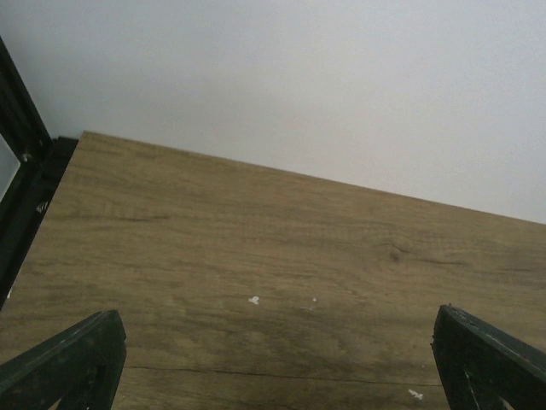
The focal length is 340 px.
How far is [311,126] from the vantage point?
13.89 inches

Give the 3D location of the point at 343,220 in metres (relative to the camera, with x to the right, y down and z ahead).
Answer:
(0.081, 0.016, 0.406)

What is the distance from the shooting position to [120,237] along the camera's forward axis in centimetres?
32.9

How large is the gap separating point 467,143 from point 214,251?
0.967 feet

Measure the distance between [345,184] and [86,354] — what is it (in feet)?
1.268

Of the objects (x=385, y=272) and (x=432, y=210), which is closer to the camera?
(x=385, y=272)

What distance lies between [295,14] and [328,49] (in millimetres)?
40

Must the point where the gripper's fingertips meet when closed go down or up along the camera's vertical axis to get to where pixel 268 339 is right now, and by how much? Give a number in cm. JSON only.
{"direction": "down", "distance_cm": 9.0}

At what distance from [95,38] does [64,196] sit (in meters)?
0.155

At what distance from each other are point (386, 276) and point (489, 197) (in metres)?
0.196

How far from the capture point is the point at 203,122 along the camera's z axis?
356 millimetres

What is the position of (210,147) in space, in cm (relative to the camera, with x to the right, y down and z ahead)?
(-7.7, -7.1, 39.1)

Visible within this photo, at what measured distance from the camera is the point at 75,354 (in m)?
0.073

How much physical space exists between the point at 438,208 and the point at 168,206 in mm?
351

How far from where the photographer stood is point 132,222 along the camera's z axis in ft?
1.112

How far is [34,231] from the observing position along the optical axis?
1.067 feet

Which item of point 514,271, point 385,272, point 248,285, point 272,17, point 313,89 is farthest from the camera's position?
point 514,271

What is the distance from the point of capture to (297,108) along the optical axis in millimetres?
332

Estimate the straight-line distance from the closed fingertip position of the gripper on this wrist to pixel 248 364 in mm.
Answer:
235

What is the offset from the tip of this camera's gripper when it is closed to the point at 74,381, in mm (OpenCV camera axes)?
(-46, 4, -22)

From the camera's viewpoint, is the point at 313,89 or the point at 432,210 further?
the point at 432,210

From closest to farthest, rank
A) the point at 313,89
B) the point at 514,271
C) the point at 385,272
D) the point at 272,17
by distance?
the point at 272,17, the point at 313,89, the point at 385,272, the point at 514,271

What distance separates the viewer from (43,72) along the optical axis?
1.013 ft

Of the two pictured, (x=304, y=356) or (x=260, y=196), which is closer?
(x=304, y=356)

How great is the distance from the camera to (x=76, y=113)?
353 millimetres

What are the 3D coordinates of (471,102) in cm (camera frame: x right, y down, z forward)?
(18.4, -10.0, 31.2)

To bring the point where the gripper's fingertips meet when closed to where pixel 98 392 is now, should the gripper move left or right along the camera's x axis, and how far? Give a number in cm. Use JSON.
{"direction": "left", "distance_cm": 4.5}
